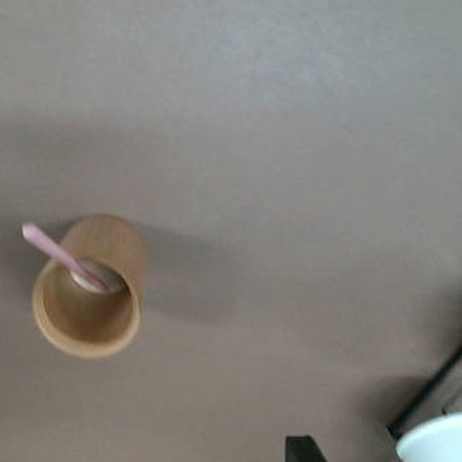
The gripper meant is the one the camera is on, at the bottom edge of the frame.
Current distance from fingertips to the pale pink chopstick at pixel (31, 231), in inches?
7.6 inches
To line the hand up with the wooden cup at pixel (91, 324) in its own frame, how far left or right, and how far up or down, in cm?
Left 4.7 centimeters, down 3.8 centimeters
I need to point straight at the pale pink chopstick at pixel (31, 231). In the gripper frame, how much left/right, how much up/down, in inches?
Left 2.7 inches, up 2.0 inches
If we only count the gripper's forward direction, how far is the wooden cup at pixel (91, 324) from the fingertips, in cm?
28.4 centimeters
